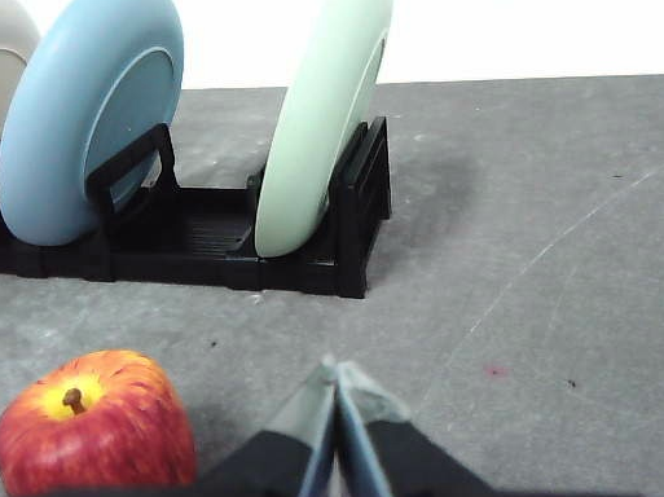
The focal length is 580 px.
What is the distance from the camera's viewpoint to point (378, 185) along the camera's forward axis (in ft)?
1.376

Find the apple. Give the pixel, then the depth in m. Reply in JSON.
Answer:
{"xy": [95, 426], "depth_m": 0.205}

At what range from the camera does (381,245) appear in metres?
0.420

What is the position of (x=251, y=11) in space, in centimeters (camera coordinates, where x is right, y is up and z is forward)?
(-10.2, 30.3, 75.7)

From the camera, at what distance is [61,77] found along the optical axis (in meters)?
0.317

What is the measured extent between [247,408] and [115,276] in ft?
0.555

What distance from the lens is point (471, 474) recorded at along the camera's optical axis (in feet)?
0.269

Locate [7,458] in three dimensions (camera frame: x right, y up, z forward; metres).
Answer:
(-0.113, -0.073, 0.203)

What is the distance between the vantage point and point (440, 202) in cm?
46.5

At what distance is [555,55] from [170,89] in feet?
1.569

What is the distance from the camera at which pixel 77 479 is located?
197mm

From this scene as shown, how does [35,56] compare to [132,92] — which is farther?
[132,92]

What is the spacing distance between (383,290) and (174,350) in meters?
0.133

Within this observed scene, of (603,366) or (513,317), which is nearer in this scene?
(603,366)

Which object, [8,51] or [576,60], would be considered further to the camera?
[576,60]

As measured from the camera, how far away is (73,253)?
1.335 feet

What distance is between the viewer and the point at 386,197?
446 millimetres

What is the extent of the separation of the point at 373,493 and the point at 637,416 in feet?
0.750
